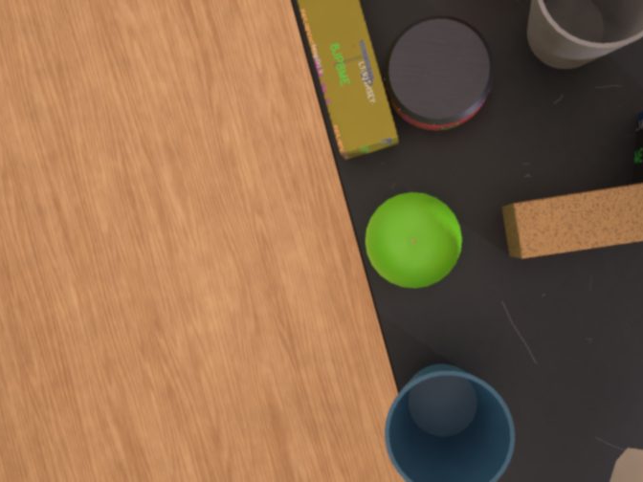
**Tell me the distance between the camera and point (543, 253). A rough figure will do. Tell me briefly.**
47cm or so.

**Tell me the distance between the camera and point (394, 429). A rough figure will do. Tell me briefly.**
47cm or so.

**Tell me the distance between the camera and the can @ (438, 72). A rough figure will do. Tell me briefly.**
50cm or so.

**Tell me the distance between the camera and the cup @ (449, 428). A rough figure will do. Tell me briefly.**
53cm or so.

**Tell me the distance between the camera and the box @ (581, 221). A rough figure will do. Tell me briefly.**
46cm or so.

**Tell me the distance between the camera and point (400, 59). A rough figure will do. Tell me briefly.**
50cm or so.

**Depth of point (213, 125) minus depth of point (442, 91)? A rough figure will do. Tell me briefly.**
Roughly 96cm farther from the camera.

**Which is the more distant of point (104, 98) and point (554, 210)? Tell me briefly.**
Farther: point (104, 98)

